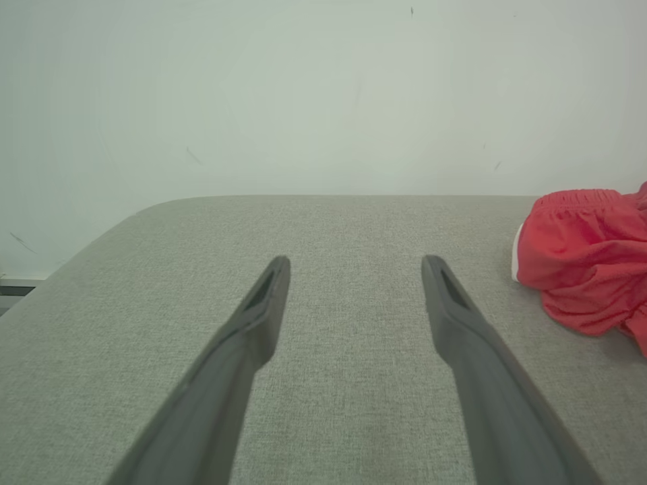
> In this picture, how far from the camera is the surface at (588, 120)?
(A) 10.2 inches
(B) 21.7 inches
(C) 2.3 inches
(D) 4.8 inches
B
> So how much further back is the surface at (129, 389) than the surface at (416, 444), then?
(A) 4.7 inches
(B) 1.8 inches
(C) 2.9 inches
B
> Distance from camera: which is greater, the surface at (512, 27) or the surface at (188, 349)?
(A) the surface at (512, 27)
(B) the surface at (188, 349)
A
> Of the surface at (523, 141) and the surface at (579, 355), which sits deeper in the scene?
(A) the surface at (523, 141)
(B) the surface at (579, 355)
A
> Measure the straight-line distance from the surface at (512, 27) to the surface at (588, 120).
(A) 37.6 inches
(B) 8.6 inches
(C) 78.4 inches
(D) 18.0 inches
B
